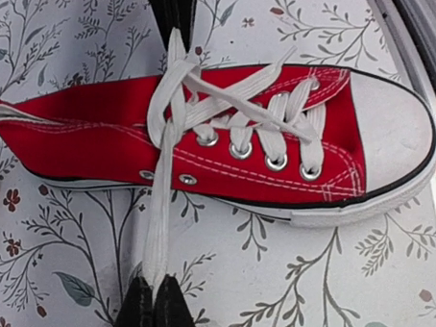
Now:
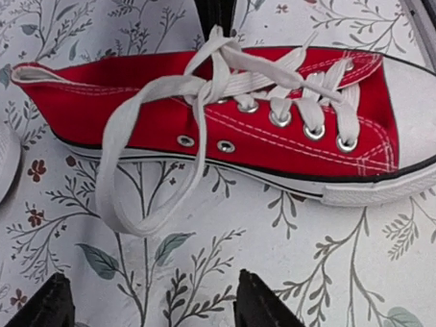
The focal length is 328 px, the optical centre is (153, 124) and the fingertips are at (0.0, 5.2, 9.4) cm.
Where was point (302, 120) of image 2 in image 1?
[263, 151]
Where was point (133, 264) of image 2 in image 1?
[108, 290]
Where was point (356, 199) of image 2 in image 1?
[324, 222]
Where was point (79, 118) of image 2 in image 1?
[44, 153]
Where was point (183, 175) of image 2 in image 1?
[152, 201]
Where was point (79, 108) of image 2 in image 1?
[42, 144]
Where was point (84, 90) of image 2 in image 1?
[44, 129]
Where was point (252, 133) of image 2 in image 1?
[211, 167]
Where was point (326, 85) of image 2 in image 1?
[291, 107]
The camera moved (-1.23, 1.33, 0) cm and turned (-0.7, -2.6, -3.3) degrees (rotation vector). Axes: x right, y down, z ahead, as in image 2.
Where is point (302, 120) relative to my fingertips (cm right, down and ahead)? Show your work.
In image 1: (263, 151)
Lens distortion: significant, but it mostly cancels in the depth
Corrected for the turn = (263, 151) rotated by (0.7, 2.6, 3.3) degrees = (278, 154)
Disparity in y = 154 − 120 = 34 px
Pixels from centre = 154 − 124 = 30 px
Depth = (focal length × move down − pixels from centre × move ahead) ÷ disparity = (328 × 1.33 − 30 × 0) ÷ 34 = (436.24 − 0) ÷ 34 = 436.24 ÷ 34 = 12.8 cm
Right of the camera ≈ 6.2 cm
Down from the camera ≈ -0.2 cm
From the fingertips = (right, down, depth) − fingertips = (6.2, -0.2, 12.8) − (0.0, 5.2, 9.4) = (6.2, -5.4, 3.4) cm
Between the fingers? no
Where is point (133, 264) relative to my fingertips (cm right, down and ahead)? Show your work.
In image 1: (108, 290)
Lens distortion: too large to triangulate
Depth by eye ≈ 17.3 cm
Right of the camera ≈ -1.2 cm
Down from the camera ≈ 7.8 cm
From the fingertips = (right, down, depth) − fingertips = (-1.2, 7.8, 17.3) − (0.0, 5.2, 9.4) = (-1.2, 2.6, 7.9) cm
Between the fingers? no
